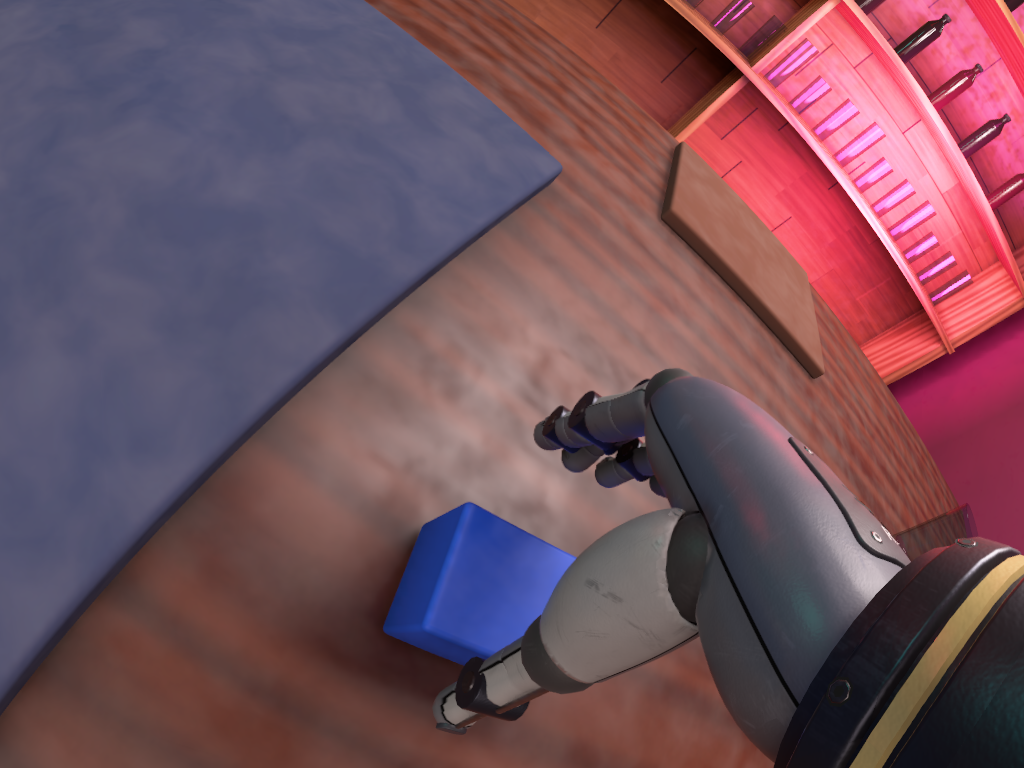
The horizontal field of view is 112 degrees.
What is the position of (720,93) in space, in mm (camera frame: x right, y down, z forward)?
(765, -1066, 1609)

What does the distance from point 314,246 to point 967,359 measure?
2857mm

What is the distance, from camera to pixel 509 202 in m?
0.368

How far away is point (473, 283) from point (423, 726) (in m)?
0.270

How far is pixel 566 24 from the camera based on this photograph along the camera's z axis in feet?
5.853

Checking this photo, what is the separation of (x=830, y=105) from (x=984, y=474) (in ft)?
5.429

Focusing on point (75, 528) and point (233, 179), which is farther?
point (233, 179)

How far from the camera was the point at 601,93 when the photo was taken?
0.677 m

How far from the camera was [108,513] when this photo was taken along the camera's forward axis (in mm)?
150

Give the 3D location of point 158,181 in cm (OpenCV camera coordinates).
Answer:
(-18.4, -10.6, 21.5)

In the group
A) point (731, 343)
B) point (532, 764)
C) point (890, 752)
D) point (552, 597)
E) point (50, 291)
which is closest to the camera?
point (890, 752)

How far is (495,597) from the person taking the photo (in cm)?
20.3

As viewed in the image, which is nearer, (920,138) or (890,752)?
(890,752)

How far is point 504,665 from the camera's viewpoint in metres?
0.126

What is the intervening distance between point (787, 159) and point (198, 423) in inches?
91.79

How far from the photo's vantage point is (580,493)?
12.61 inches

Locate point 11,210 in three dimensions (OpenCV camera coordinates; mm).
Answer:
(-242, -84, 160)

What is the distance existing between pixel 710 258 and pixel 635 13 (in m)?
1.722

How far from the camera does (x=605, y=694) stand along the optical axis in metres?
0.263

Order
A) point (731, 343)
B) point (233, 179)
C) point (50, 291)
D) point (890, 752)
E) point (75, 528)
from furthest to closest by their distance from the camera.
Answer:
1. point (731, 343)
2. point (233, 179)
3. point (50, 291)
4. point (75, 528)
5. point (890, 752)

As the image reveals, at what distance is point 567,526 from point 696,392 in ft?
0.659

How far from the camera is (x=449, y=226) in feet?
1.048

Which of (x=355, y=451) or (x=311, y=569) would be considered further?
(x=355, y=451)
